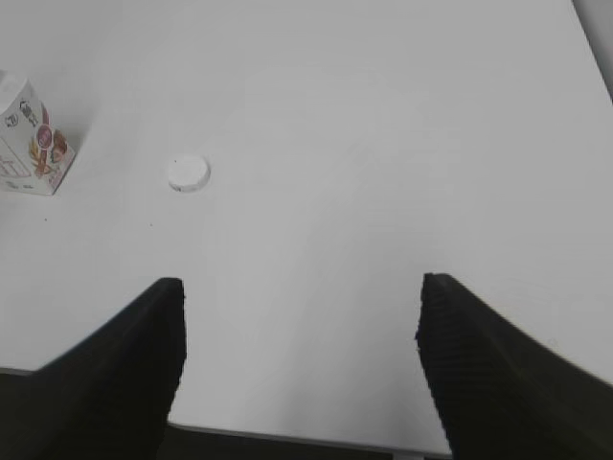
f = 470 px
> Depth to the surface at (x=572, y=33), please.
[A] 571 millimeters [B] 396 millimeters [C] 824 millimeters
[A] 571 millimeters
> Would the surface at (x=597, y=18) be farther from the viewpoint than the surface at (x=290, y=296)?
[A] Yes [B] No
[A] Yes
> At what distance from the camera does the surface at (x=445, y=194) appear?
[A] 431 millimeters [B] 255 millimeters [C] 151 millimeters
[A] 431 millimeters
